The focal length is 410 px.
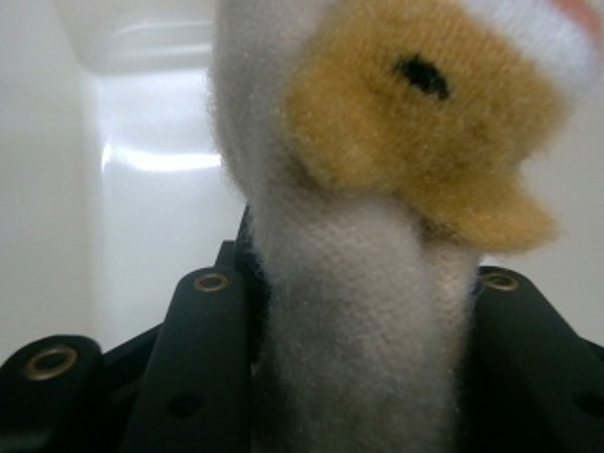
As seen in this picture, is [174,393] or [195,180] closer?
[174,393]

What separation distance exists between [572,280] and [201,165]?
0.20 meters

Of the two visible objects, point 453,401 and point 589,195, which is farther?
point 589,195

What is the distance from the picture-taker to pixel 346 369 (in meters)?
0.06

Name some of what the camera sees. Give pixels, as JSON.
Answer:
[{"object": "plush toy", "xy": [376, 189]}]

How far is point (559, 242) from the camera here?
211mm

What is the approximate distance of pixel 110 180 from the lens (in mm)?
192

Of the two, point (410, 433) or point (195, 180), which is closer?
point (410, 433)

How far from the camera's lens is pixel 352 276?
0.06m

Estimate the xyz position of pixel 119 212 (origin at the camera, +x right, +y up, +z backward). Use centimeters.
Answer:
(-8.4, 0.7, -19.0)

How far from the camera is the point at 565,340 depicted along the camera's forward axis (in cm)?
6.3

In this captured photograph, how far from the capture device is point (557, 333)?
64mm

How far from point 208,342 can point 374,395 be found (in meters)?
0.03

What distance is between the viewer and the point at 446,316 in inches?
2.67

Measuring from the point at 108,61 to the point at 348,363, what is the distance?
0.20m

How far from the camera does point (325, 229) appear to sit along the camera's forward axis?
0.06 m

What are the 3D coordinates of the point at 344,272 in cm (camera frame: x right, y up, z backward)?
(0.6, -0.7, -6.2)
